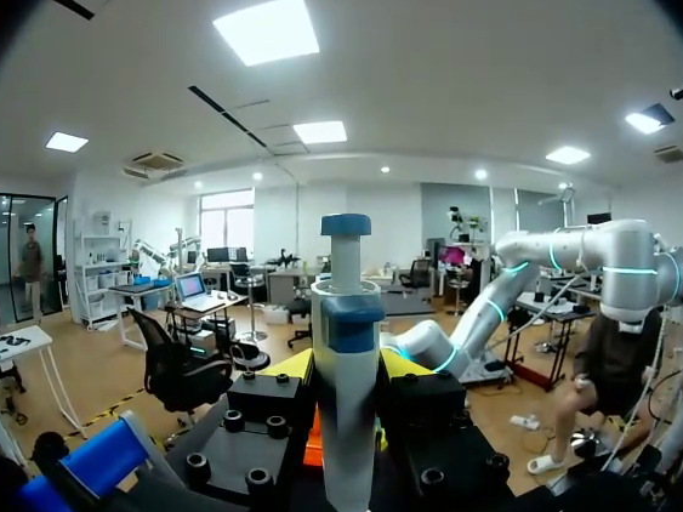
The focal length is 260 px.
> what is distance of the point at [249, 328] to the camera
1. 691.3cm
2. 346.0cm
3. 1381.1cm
2
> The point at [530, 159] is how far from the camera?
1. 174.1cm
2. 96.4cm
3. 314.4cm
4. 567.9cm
3
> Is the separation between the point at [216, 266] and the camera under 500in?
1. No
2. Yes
2
